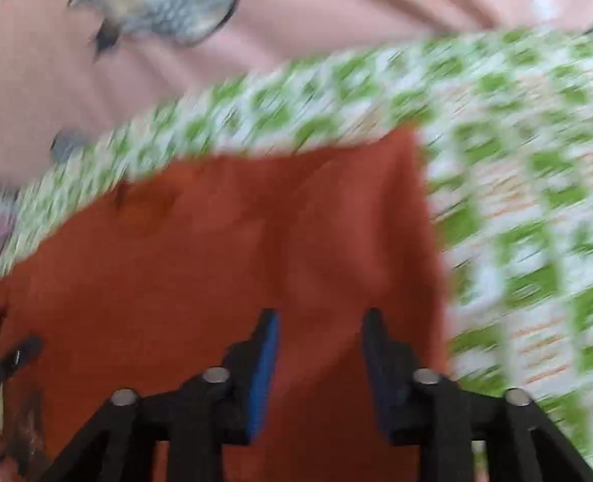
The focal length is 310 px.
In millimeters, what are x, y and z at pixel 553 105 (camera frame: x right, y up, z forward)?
(203, 109, 169)

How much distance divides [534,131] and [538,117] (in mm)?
20

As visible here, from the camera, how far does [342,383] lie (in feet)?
0.476

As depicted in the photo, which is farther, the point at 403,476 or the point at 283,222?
the point at 283,222

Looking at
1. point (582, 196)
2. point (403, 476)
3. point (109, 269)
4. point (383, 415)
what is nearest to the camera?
point (383, 415)

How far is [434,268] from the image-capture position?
148 millimetres

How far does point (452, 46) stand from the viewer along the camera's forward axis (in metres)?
0.211

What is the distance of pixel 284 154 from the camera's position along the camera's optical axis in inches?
9.37

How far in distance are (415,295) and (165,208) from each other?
212 millimetres

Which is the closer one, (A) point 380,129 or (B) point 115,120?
(A) point 380,129

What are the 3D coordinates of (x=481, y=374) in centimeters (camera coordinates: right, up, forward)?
(9.0, -6.7, 12.4)

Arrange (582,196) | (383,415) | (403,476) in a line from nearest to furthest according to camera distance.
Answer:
(383,415) → (403,476) → (582,196)

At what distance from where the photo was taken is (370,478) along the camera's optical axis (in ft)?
0.364

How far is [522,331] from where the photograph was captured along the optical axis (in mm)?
123

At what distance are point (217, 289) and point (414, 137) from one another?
166 millimetres

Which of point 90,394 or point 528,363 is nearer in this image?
point 528,363

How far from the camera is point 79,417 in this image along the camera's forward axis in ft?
0.600

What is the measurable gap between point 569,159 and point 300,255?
195 mm

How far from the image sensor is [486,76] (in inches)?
7.88

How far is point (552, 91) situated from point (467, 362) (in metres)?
0.232

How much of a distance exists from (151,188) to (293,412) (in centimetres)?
23.6

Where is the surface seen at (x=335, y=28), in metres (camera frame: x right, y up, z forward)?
(0.033, 0.202, 0.246)

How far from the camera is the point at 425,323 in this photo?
0.139m
